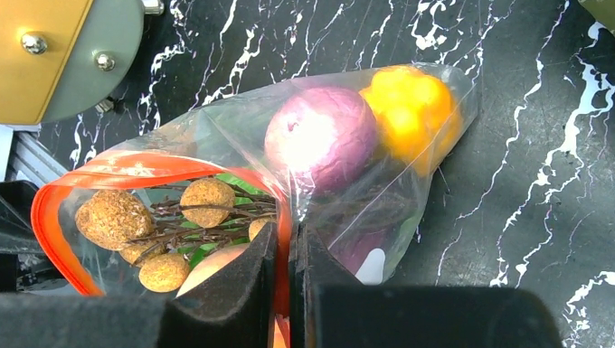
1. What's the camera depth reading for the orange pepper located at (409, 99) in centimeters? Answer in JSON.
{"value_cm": 23.6}
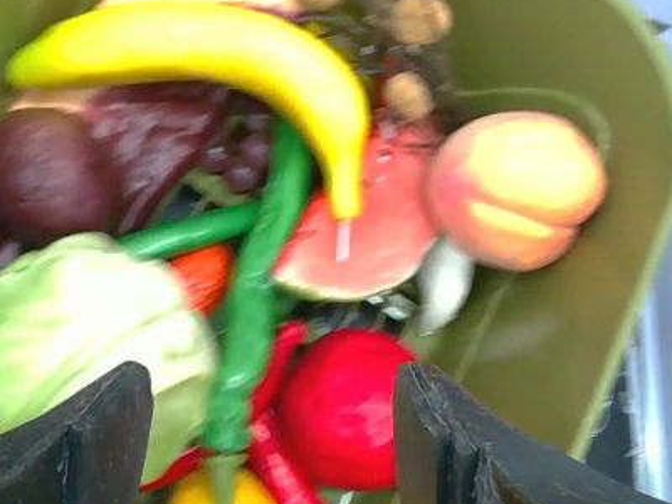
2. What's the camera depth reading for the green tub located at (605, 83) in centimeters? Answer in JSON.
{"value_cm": 32.9}
